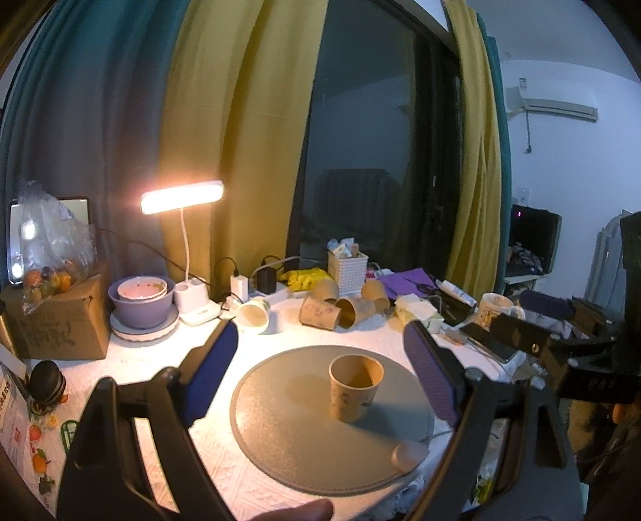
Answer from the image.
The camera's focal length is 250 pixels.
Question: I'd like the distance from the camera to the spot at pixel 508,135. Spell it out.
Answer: Thirty-six inches.

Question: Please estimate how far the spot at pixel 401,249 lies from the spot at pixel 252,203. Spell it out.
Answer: Thirty-eight inches.

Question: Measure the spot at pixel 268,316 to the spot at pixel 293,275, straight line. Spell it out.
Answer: Eight inches.

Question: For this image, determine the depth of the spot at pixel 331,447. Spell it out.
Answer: Ten inches.

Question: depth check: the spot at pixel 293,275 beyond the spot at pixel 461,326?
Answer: Yes.

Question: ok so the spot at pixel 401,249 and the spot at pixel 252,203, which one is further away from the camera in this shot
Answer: The spot at pixel 401,249.

